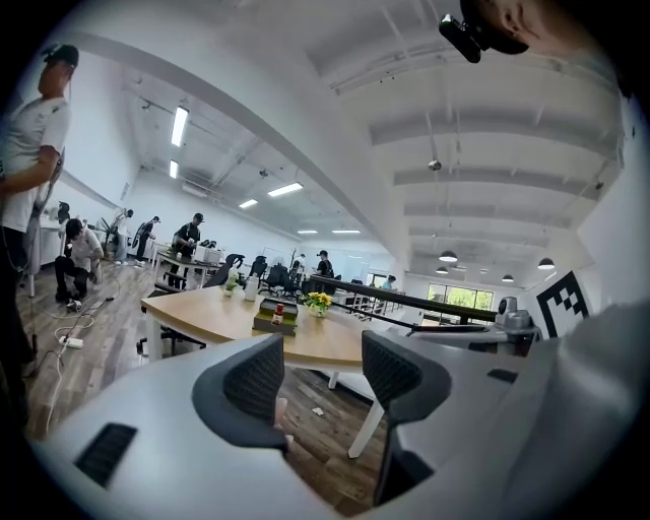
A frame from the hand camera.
### The bottle seen at x=276, y=315 and pixel x=462, y=312: how much farther off is the second one?
0.20 meters

### Find the distance between the bottle seen at x=276, y=315 and pixel x=330, y=171.
1.67 meters

### Pixel x=250, y=167: less than 2.6 meters from camera?
no

### Measure the straight-line distance from pixel x=445, y=287 to pixel x=462, y=312.
5.72 meters

### Any idea how far pixel x=412, y=207 is from pixel x=251, y=150?
4.79 meters

### Work out how far pixel x=445, y=287 is from the camera's viewpoint.
5.14 meters

### how far away is pixel x=250, y=167 from pixel x=387, y=249
4.54 meters

